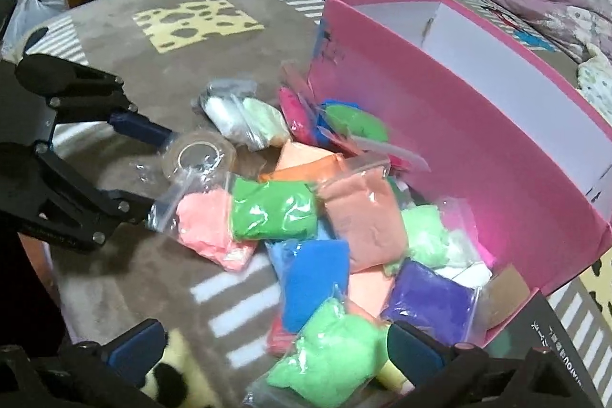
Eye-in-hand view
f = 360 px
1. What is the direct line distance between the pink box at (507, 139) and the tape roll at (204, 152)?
Approx. 20.2cm.
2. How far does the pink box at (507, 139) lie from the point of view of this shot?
Approx. 18.4cm.
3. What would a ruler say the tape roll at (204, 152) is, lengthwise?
Approx. 5.1cm.
